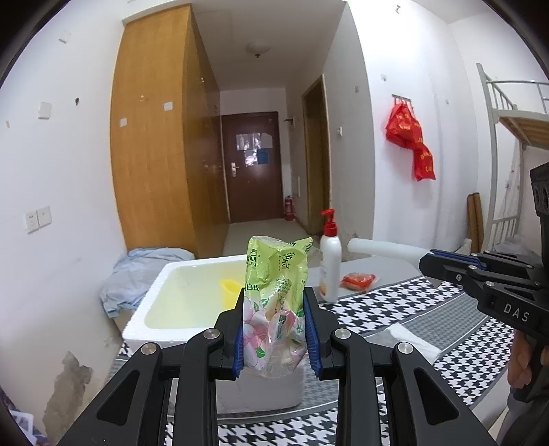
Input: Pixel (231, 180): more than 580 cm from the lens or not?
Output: no
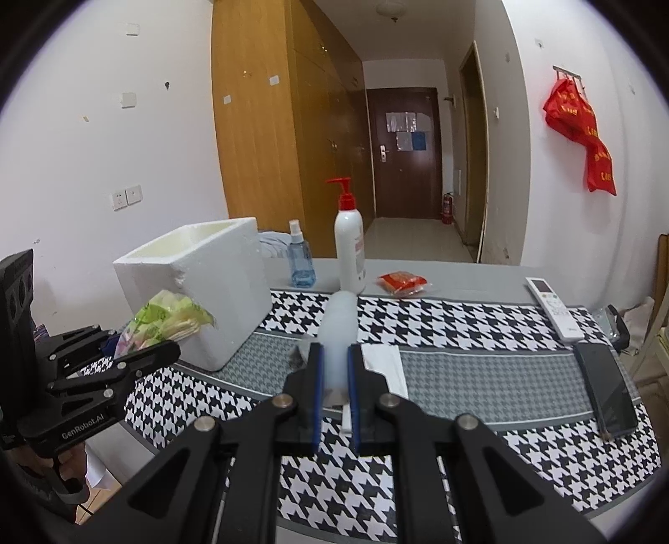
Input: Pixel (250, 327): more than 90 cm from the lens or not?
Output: no
